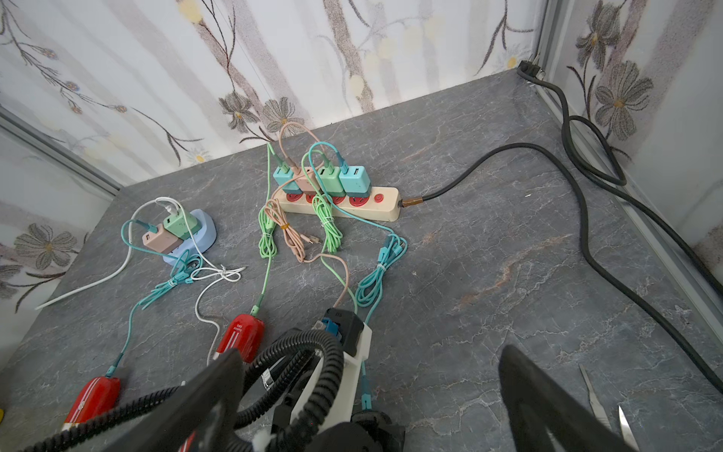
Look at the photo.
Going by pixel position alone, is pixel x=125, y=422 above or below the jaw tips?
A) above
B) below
B)
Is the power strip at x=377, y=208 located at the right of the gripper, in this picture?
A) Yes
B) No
A)
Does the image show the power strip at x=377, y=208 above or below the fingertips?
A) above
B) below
A)
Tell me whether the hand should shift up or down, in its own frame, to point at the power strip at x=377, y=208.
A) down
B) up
A)
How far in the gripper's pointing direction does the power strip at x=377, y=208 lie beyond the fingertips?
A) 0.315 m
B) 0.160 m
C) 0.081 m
A)
